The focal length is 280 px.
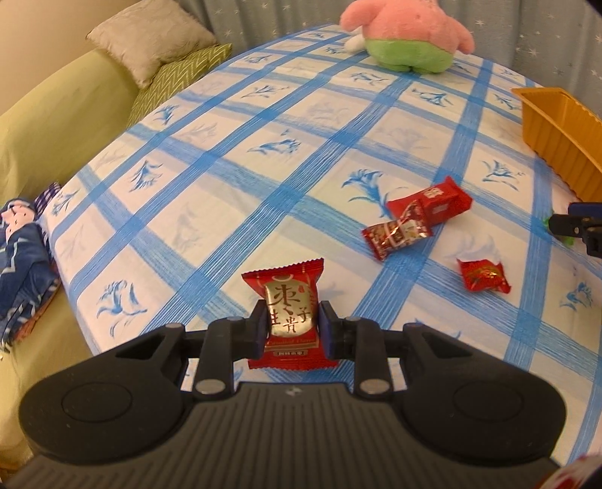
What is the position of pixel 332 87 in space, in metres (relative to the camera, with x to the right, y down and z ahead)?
(0.060, -0.225, 0.372)

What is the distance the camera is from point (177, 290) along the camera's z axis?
20.9 cm

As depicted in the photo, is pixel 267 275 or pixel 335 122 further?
pixel 335 122

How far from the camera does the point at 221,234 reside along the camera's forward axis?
23.7 cm

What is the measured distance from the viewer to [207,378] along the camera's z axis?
63 millimetres

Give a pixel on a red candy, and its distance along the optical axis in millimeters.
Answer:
[484,275], 163 millimeters

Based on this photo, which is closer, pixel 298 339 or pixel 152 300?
pixel 298 339

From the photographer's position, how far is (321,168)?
27.0 centimetres

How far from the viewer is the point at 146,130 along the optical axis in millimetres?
373

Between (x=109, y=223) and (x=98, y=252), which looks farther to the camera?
(x=109, y=223)

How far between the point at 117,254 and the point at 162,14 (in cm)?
118.7

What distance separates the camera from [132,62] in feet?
2.588

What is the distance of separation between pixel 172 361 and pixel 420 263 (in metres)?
0.182

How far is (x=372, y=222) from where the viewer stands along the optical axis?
0.225 meters

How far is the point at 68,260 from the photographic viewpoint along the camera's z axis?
244mm

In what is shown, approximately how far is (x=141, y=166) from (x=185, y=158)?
69mm

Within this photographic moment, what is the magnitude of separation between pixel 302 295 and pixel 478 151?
0.907 ft

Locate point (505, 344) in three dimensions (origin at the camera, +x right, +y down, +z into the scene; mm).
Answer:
(153, 77, 148)
